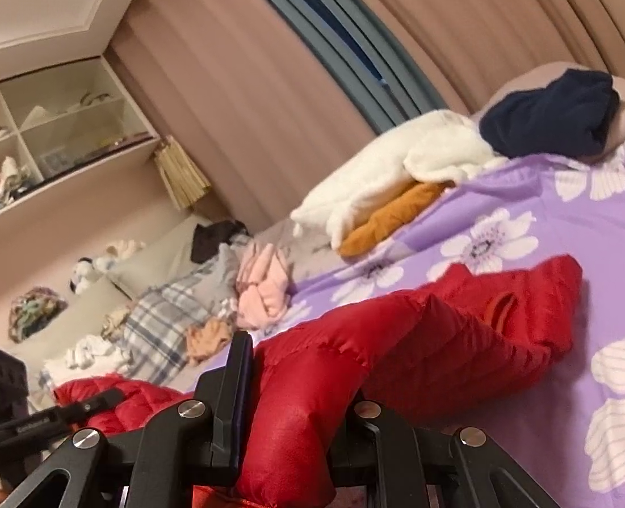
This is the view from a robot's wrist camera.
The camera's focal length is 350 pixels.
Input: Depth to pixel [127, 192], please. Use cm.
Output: 185.7 cm
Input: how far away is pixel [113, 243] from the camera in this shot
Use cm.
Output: 167.8 cm
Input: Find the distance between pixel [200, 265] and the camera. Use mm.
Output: 1690 mm
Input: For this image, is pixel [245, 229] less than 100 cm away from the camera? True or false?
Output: false
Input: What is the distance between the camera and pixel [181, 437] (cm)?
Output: 6.6 cm
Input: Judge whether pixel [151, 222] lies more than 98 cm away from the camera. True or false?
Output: true
